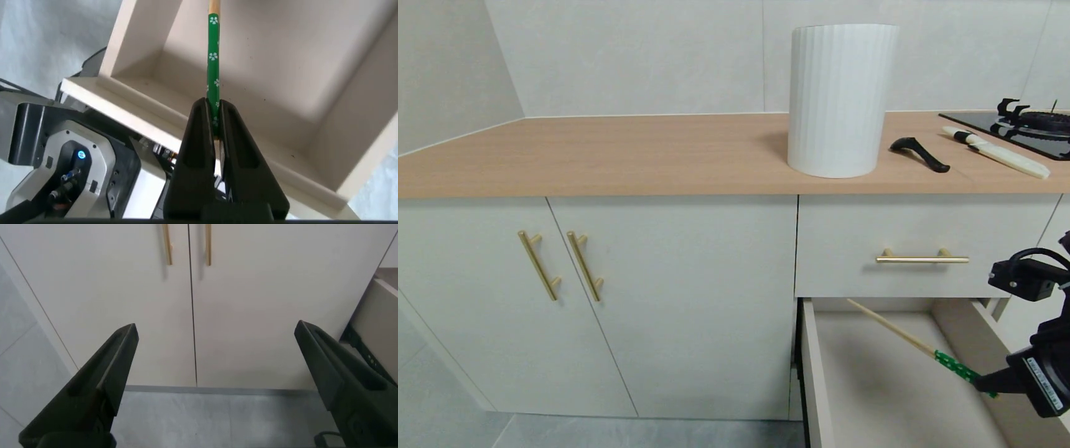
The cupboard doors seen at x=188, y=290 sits 49 centimeters from the camera.
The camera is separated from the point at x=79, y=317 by 54 centimeters.
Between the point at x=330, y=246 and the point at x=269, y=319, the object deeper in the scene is the point at x=269, y=319.
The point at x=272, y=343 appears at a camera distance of 59 centimeters.
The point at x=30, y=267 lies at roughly 45 centimeters from the camera.
